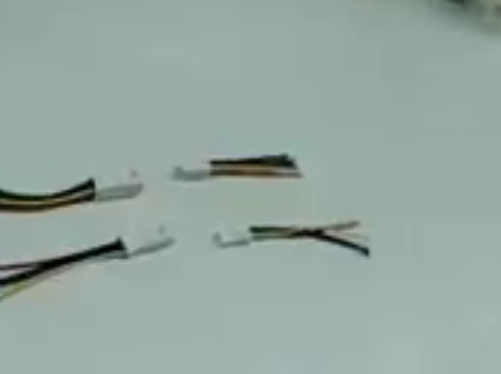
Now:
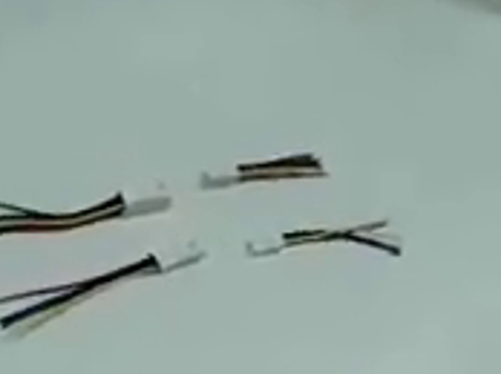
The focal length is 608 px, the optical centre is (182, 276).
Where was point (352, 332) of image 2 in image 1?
[318, 329]
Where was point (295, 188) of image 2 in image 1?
[267, 185]
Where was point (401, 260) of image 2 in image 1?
[371, 261]
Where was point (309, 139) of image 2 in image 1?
[285, 141]
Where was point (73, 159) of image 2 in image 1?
[50, 147]
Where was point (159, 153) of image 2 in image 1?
[134, 145]
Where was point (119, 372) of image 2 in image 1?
[78, 353]
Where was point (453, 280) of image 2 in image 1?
[425, 286]
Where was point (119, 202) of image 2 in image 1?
[90, 187]
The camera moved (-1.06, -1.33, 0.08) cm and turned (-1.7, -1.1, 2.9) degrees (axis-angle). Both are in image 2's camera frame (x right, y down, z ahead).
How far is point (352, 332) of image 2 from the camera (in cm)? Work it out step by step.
Match in image 1: (318, 329)
Lens distortion: too large to triangulate
Depth by eye: about 28.4 cm
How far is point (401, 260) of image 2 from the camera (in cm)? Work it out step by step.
Match in image 1: (371, 261)
Lens distortion: too large to triangulate
Depth by eye: about 32.3 cm
